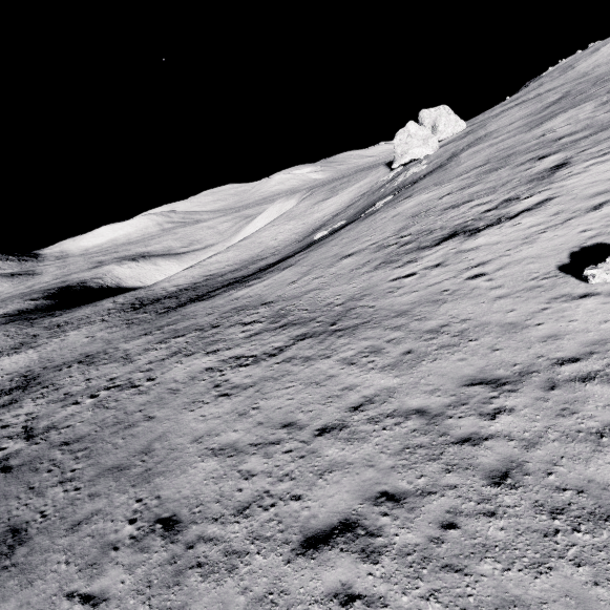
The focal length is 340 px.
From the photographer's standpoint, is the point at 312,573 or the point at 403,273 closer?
the point at 312,573

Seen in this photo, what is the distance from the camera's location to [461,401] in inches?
343

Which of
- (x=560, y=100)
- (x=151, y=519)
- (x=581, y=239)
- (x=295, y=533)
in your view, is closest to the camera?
(x=295, y=533)

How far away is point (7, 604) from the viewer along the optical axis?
793 cm

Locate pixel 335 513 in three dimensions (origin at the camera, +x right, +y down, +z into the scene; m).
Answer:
(0.65, 4.55, 7.20)

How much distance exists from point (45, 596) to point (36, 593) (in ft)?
1.37

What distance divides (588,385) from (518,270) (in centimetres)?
633

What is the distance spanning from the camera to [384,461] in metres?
7.96

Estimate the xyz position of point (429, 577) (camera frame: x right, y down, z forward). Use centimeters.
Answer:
(208, 457, 556)

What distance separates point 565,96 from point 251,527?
54086mm

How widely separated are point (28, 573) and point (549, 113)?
48.8 m

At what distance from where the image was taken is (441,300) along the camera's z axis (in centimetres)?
1345

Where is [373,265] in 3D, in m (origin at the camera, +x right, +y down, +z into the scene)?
(3.99, -2.33, 20.09)

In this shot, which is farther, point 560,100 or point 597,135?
point 560,100

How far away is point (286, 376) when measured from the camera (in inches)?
521

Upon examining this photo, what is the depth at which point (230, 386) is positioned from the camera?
1419cm

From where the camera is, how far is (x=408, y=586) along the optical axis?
556 centimetres

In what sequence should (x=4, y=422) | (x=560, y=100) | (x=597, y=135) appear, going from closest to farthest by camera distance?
1. (x=4, y=422)
2. (x=597, y=135)
3. (x=560, y=100)

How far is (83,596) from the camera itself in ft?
24.5

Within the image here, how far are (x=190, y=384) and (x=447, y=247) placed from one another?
47.8 ft

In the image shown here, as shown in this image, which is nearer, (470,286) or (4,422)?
(470,286)

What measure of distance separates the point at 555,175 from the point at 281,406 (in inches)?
760

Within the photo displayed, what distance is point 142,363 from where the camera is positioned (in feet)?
71.5
